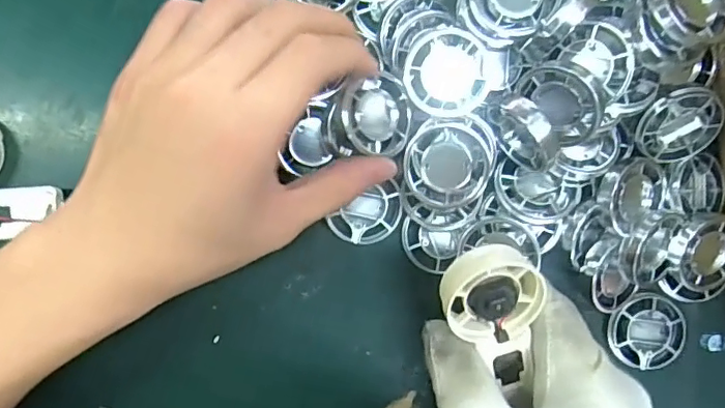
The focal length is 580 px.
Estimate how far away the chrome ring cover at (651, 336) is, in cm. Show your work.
Opposite edges: (606, 331), (687, 331)
Real span ≈ 4.2 cm
Span in the image = 687 − 606 = 81 px
Depth = focal length × real span ÷ span in the image = 580 × 4.2 ÷ 81 = 30.1 cm
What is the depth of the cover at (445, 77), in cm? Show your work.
Opposite edges: (447, 27), (447, 117)
Real span ≈ 4.1 cm
Span in the image = 117 − 27 = 90 px
Depth = focal length × real span ÷ span in the image = 580 × 4.1 ÷ 90 = 26.4 cm
